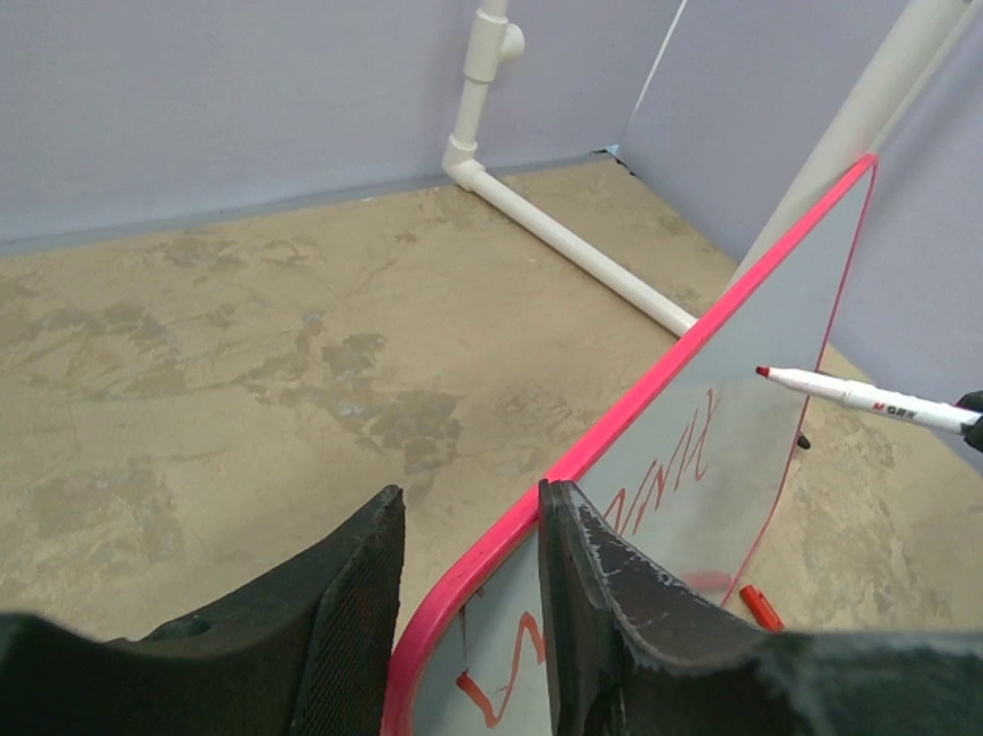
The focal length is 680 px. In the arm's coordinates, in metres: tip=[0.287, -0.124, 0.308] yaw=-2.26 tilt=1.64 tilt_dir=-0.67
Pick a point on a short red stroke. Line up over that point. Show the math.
Short red stroke: at (495, 717)
Going straight down, the gripper lands: below the image
Offset right in the image ≈ 0.020 m
Offset up in the image ≈ -0.025 m, after correcting for the viewing angle (in raw pixels, the point is above the landing spot)
Image right, in the arm's axes = (cos(yaw), sin(yaw)) = (cos(-2.26), sin(-2.26)) = (-0.636, -0.772)
Image up, in the arm's axes = (-sin(yaw), cos(yaw)) = (0.772, -0.636)
Move = offset right × image right + offset up × image up = 0.020 × (-0.636, -0.772) + (-0.025) × (0.772, -0.636) = (-0.032, 0.000) m
New position = tip + move = (0.287, -0.124) + (-0.032, 0.000) = (0.255, -0.124) m
Distance to move = √((-0.032)² + 0.000²) = 0.032 m
Lined up already (within 0.02 m)? 0.032 ≥ 0.02, so no
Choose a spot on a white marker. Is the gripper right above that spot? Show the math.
White marker: at (935, 415)
Going straight down, the gripper lands: below the image
Offset right in the image ≈ 0.167 m
Offset up in the image ≈ 0.076 m
Image right, in the arm's axes = (cos(yaw), sin(yaw)) = (cos(-2.26), sin(-2.26)) = (-0.636, -0.772)
Image up, in the arm's axes = (-sin(yaw), cos(yaw)) = (0.772, -0.636)
Move = offset right × image right + offset up × image up = 0.167 × (-0.636, -0.772) + 0.076 × (0.772, -0.636) = (-0.048, -0.177) m
New position = tip + move = (0.287, -0.124) + (-0.048, -0.177) = (0.239, -0.301) m
Distance to move = √((-0.048)² + (-0.177)²) = 0.183 m
Lined up (within 0.02 m)? 0.183 ≥ 0.02, so no
